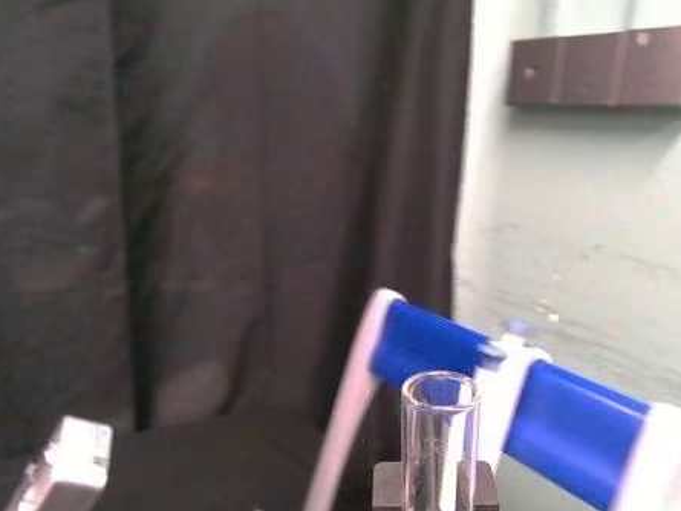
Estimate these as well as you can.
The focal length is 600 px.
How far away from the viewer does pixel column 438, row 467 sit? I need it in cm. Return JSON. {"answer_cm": 12.8}
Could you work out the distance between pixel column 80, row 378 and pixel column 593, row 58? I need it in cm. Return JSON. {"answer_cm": 74.6}
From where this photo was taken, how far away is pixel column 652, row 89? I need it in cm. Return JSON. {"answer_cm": 67.9}
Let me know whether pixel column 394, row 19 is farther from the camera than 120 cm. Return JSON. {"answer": false}
